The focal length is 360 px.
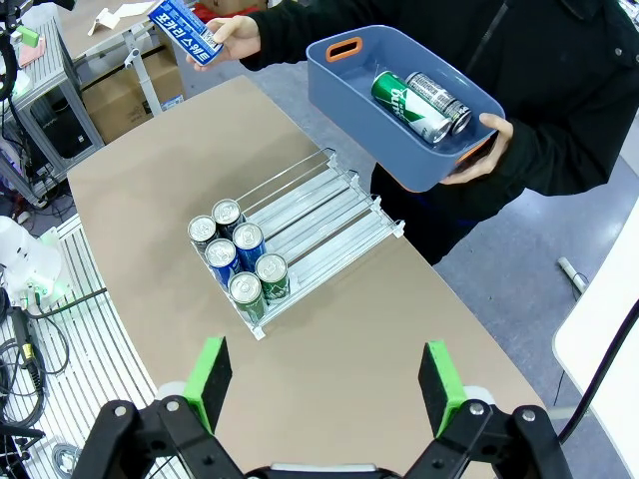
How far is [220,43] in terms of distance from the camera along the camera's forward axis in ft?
1.613

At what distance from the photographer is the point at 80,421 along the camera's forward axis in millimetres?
672

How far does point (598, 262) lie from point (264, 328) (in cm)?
219.6

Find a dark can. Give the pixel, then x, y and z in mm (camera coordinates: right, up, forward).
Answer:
[437, 99], at (185, 232, 501)

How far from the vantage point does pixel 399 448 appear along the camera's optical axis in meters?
0.577

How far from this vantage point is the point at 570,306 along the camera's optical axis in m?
1.671

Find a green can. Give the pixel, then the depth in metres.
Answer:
[398,99], 0.508 metres

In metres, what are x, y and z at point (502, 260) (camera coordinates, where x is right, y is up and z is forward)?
(1.000, -0.062, 1.771)

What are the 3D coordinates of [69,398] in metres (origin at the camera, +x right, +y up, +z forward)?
(-0.622, -0.374, 0.691)

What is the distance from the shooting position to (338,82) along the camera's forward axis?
0.475m

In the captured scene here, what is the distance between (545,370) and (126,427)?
6.495ft

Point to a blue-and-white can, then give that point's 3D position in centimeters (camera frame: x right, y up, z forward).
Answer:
[184,29], at (-20.4, 33.5, 45.0)

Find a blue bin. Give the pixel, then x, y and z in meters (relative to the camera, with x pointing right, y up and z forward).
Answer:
[370,130], at (0.076, 0.170, 0.491)

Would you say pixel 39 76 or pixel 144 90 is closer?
pixel 39 76

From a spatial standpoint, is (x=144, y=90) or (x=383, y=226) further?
(x=144, y=90)

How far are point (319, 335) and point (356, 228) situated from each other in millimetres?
244

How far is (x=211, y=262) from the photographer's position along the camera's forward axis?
1.873 ft

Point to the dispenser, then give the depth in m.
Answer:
[319, 216], 0.772 m

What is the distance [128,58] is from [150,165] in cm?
102.0

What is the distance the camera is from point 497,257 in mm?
1776

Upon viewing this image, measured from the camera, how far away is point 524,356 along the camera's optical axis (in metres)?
1.554

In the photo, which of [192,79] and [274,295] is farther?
[192,79]
